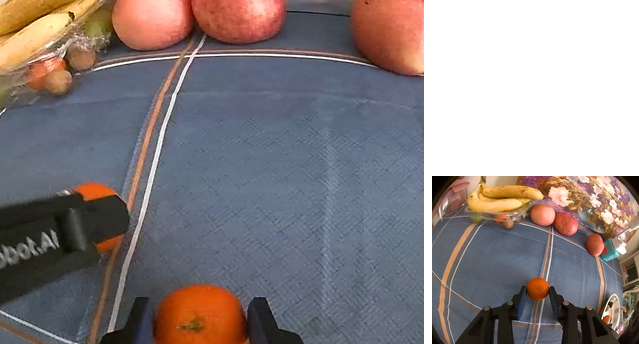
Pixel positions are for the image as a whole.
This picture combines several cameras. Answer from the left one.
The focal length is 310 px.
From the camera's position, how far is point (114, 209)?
0.14 m

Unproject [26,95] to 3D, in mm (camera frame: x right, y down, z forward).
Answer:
(-186, -86, 274)

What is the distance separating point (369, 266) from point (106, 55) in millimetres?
280

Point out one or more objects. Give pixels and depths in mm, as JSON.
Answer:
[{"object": "blue plaid cloth", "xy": [326, 191], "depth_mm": 155}]

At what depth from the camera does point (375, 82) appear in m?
0.20

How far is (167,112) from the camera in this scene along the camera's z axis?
0.692 ft

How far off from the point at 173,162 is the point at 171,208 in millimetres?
31

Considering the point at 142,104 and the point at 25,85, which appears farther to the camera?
the point at 25,85

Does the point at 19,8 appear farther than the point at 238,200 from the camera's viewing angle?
Yes

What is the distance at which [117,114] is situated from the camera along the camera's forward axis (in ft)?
0.73

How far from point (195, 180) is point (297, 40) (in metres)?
0.16

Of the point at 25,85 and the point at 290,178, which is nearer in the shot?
the point at 290,178

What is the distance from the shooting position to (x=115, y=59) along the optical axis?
0.27 m

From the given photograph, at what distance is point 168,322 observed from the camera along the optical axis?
0.348 feet

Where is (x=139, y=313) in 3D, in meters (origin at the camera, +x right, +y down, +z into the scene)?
(-0.024, 0.047, 0.095)

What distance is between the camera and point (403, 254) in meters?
0.13

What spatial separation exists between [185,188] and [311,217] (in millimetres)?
70

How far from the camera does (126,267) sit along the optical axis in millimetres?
154
